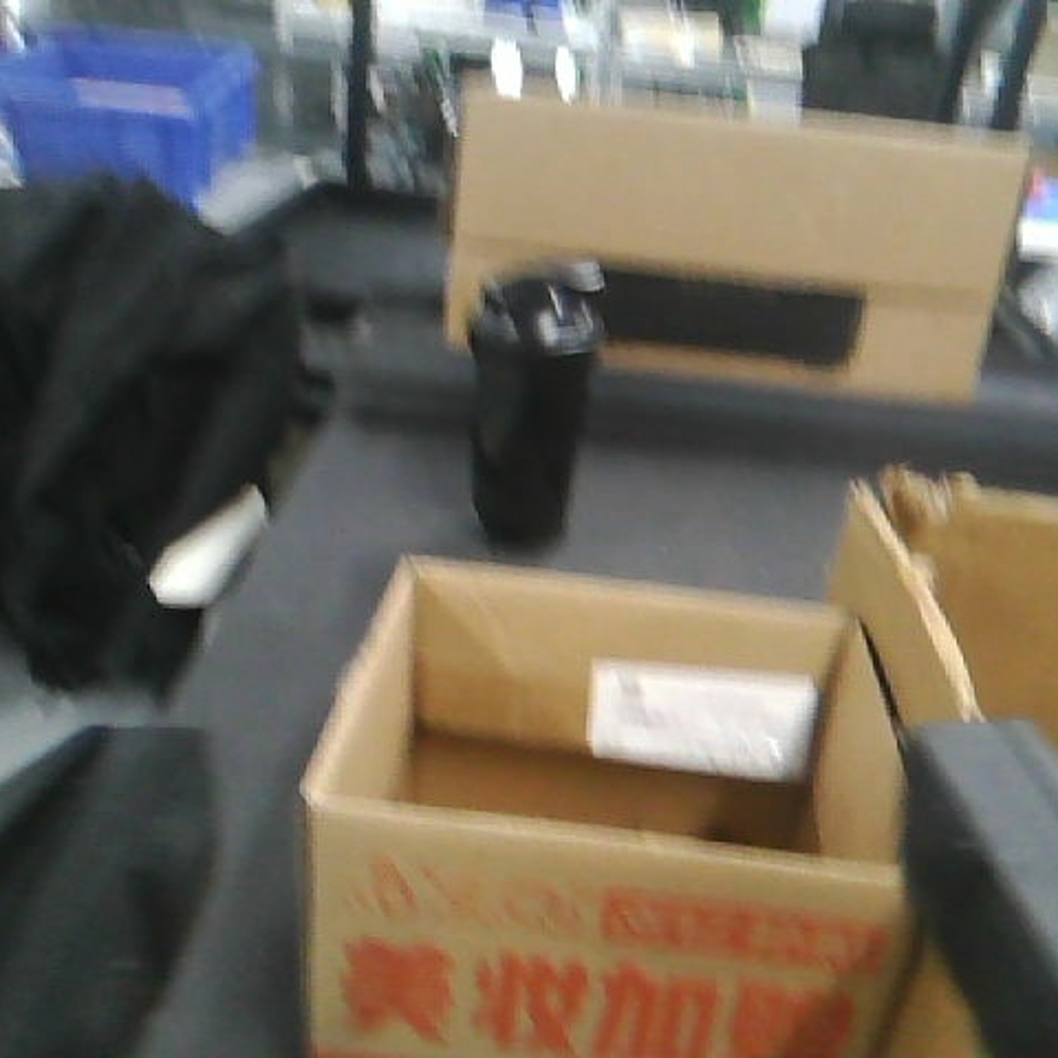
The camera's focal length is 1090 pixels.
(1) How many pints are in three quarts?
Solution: There are six pints in three quarts.
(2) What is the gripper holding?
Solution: The gripper doesn't seem to be holding anything.
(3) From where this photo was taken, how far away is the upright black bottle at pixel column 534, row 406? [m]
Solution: about 0.667 metres
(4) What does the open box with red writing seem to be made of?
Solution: It seems to be made of brown cardboard.
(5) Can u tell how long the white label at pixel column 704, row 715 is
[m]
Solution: about 0.102 metres
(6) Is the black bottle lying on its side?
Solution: No, it's upright.
